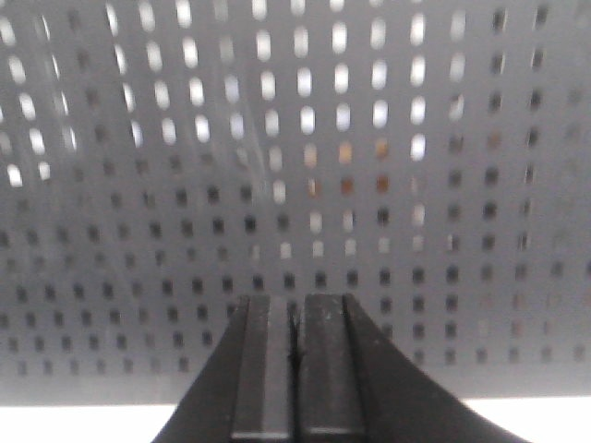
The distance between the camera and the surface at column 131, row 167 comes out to 216 millimeters.
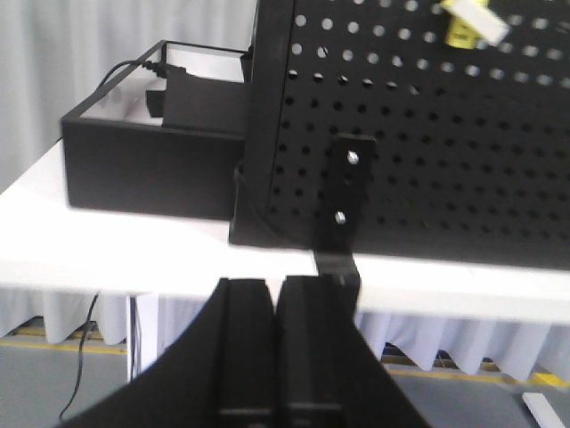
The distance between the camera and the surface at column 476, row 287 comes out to 329 millimeters.
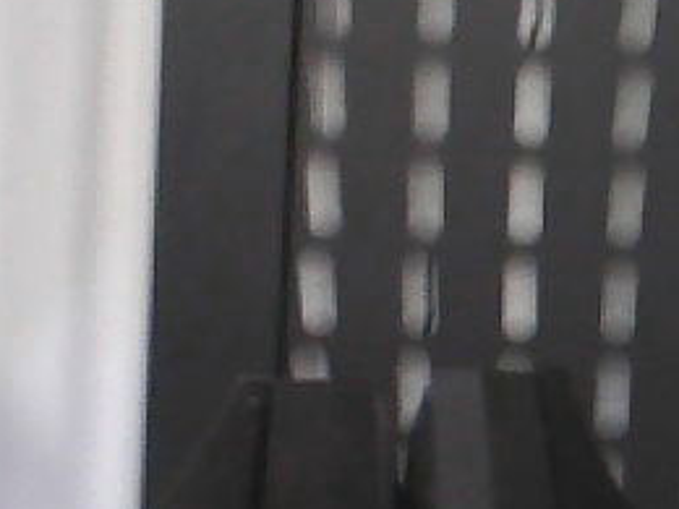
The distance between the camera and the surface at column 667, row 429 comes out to 214 millimeters.
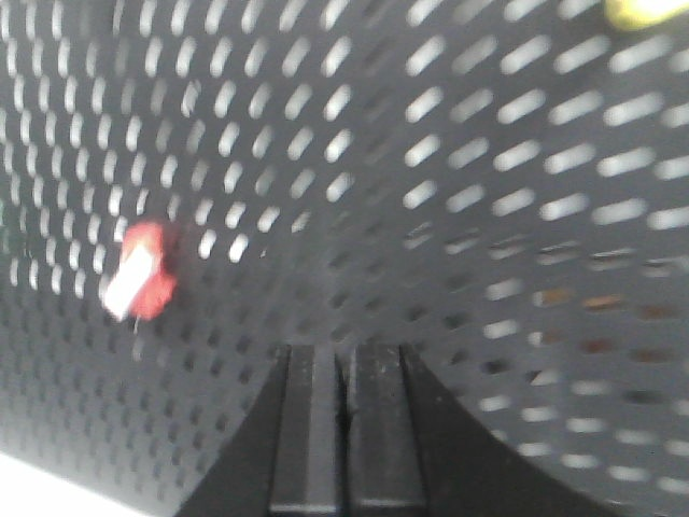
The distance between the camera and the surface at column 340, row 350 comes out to 225 millimeters.
